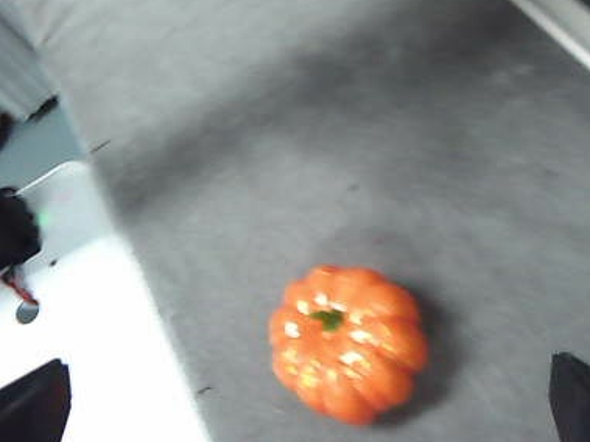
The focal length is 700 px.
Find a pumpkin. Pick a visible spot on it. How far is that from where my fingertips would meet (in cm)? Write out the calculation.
Where the fingertips would meet: pixel (315, 379), depth ≈ 12.3 cm
Pumpkin: pixel (347, 341), depth ≈ 36.0 cm
Ahead = object depth − fingertip depth = 36.0 − 12.3 = 23.7 cm
Right of the fingertips ≈ 1.9 cm
Down from the fingertips ≈ 3.8 cm
Total distance = √(ahead² + right² + down²) = √(23.7² + 1.9² + 3.8²) = 24.1 cm
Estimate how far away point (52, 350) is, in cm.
47.7
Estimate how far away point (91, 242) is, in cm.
51.0
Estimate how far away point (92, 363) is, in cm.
46.3
